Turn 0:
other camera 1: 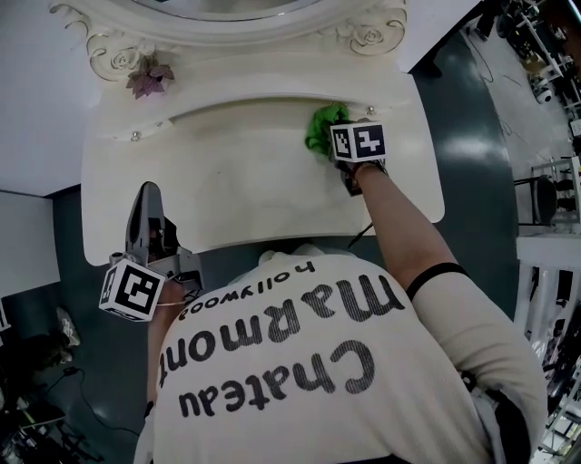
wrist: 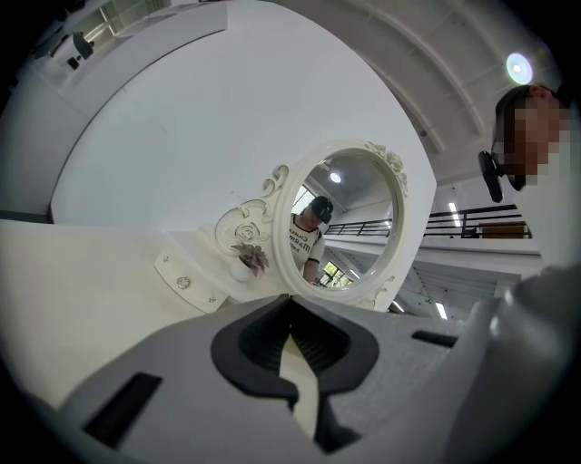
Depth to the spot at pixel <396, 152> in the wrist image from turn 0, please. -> 20.4 inches.
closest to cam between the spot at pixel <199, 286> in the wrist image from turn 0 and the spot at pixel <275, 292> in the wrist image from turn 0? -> The spot at pixel <199, 286> in the wrist image from turn 0.
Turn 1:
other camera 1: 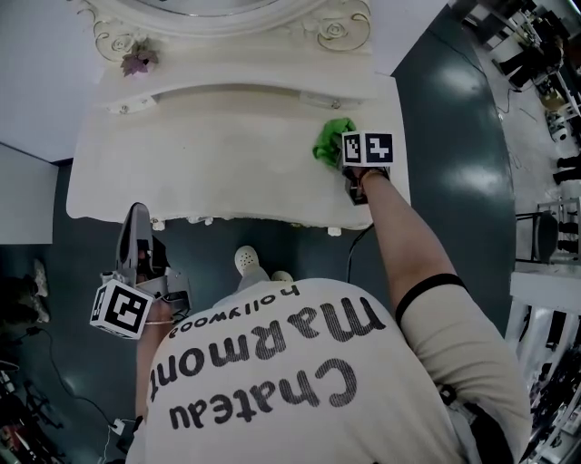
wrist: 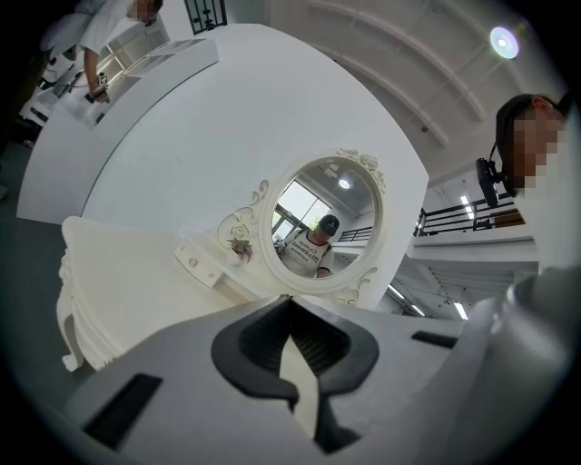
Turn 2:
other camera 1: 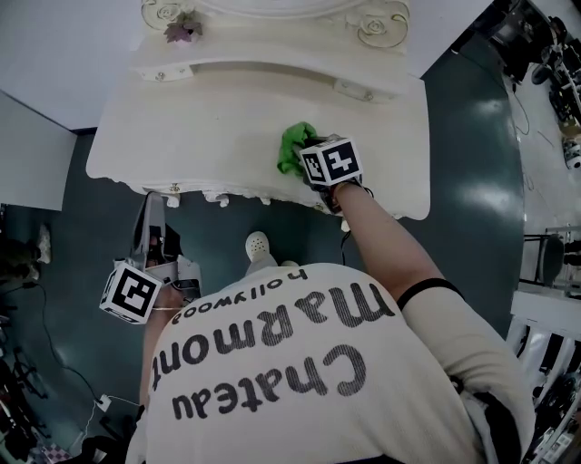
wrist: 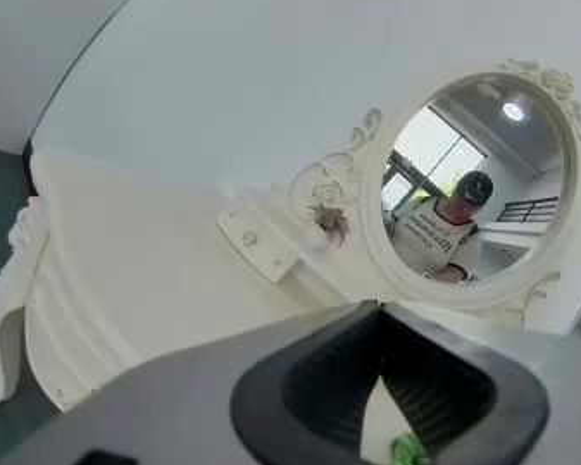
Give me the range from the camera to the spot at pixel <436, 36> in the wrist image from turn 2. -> 18.1 inches.
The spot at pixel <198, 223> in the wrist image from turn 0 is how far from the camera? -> 13.1 inches.
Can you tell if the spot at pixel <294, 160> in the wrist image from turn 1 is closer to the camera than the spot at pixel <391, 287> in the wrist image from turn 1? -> Yes.
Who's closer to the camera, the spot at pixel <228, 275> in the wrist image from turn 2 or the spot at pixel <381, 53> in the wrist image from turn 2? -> The spot at pixel <228, 275> in the wrist image from turn 2.
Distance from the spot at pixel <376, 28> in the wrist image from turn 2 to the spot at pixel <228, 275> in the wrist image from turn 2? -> 25.9 inches.
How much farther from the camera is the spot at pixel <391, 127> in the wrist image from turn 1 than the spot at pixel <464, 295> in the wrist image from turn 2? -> 8.5 inches.
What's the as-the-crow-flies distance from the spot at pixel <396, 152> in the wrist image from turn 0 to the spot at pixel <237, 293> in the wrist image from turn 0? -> 33.6 inches.
